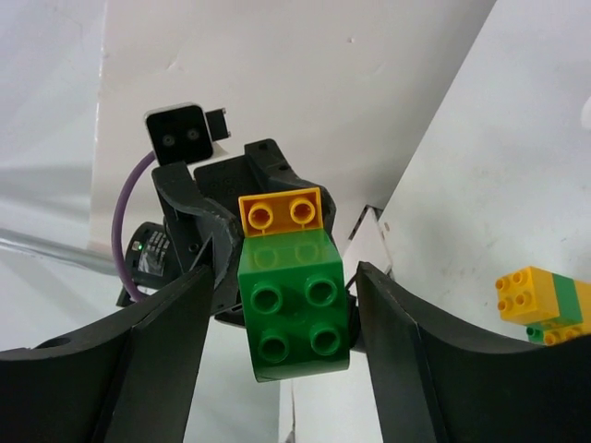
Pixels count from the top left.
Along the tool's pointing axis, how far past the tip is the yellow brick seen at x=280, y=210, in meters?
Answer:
0.014 meters
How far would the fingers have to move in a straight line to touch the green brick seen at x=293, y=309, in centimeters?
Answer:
3.3 centimeters
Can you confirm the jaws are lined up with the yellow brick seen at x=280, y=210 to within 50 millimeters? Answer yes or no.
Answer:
yes
